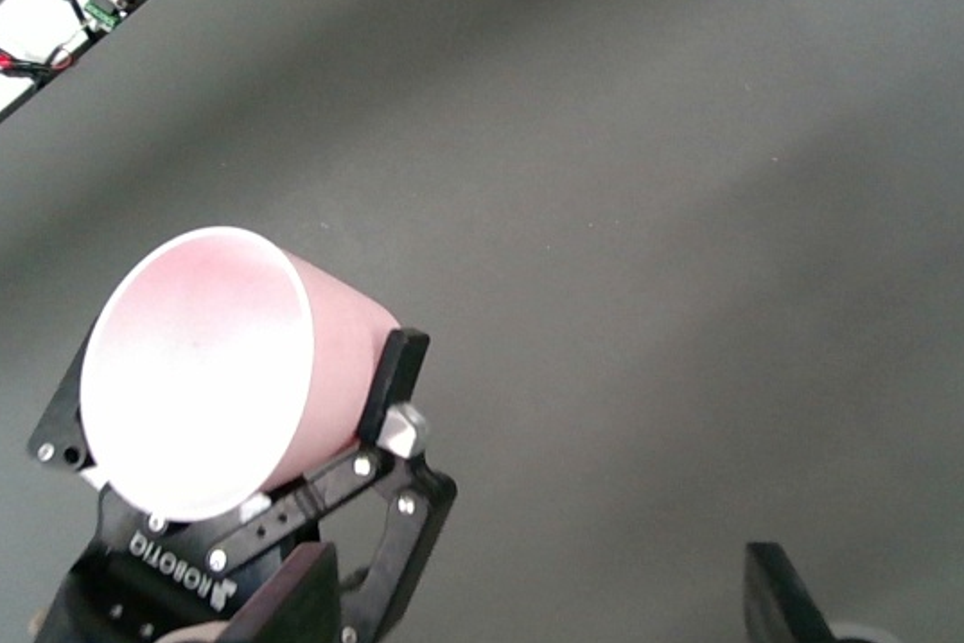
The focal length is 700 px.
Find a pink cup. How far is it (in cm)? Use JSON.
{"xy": [232, 356], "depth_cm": 23.0}
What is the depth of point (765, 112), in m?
0.575
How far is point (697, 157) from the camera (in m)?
0.589
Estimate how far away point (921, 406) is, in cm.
61.4
